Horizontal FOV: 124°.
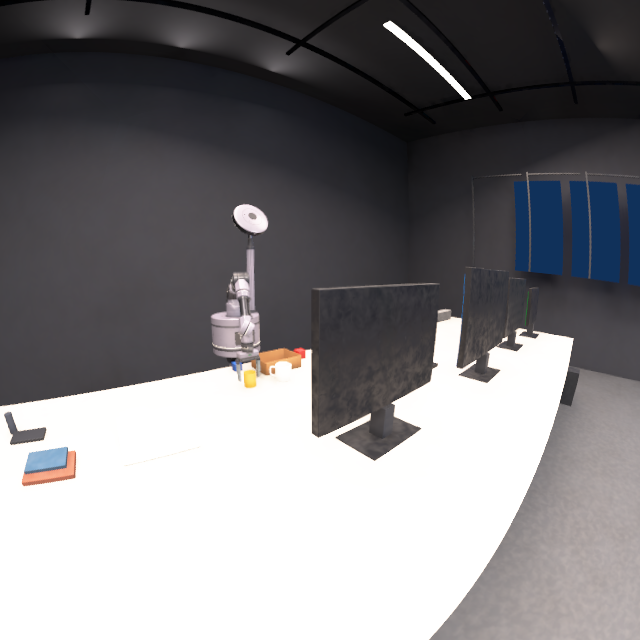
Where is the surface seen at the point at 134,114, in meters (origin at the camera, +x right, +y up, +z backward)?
(-2.141, 2.372, -2.355)

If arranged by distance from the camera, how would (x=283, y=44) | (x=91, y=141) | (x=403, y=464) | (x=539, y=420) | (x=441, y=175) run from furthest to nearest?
(x=441, y=175), (x=283, y=44), (x=91, y=141), (x=539, y=420), (x=403, y=464)

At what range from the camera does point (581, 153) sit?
2885mm

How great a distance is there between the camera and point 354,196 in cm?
473.0

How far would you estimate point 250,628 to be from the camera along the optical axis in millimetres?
330

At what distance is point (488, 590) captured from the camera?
0.804 metres

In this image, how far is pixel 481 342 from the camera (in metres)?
1.546

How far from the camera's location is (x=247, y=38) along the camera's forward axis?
7.460 feet

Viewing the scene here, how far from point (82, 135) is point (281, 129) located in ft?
8.831

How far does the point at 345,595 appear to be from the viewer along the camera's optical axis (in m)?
0.423

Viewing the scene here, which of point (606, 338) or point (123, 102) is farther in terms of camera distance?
point (606, 338)

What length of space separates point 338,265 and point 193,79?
11.735 feet

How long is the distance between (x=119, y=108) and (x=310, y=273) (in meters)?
3.513

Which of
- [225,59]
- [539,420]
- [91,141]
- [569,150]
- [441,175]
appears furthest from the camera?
[441,175]

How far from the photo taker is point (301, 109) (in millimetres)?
3760

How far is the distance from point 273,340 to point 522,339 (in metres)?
3.161

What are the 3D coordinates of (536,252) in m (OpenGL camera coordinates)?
(3.302, 1.030, -3.592)

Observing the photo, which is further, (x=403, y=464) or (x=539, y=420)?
(x=539, y=420)

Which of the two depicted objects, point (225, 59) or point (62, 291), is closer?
point (62, 291)

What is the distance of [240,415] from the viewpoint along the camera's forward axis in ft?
3.986

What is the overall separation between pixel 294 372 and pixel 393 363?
0.855 meters

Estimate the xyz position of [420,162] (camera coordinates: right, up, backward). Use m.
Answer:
(2.105, 3.299, -5.350)

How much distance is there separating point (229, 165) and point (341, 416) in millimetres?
3509
